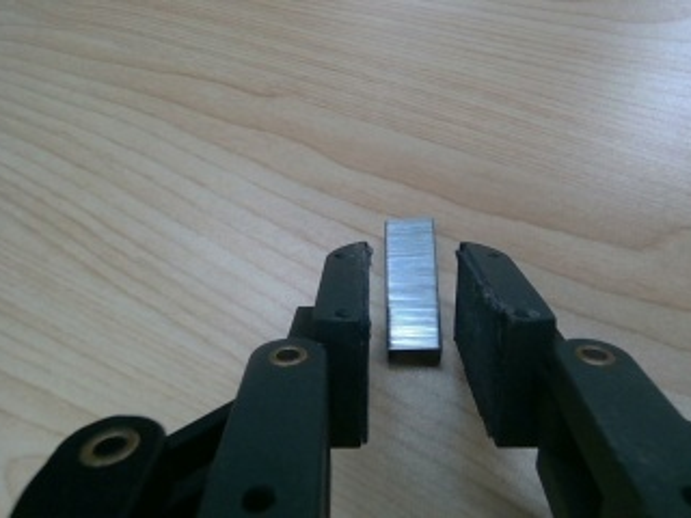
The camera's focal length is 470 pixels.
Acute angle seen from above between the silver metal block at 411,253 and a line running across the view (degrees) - 87 degrees
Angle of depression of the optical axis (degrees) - 58 degrees
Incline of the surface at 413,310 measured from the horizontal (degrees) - 4 degrees
